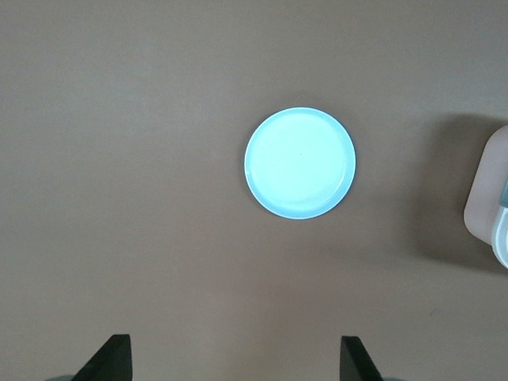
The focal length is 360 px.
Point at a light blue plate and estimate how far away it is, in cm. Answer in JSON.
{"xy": [301, 162], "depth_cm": 60.5}
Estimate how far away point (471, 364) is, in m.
0.680
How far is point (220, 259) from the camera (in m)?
0.655
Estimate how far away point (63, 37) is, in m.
0.582
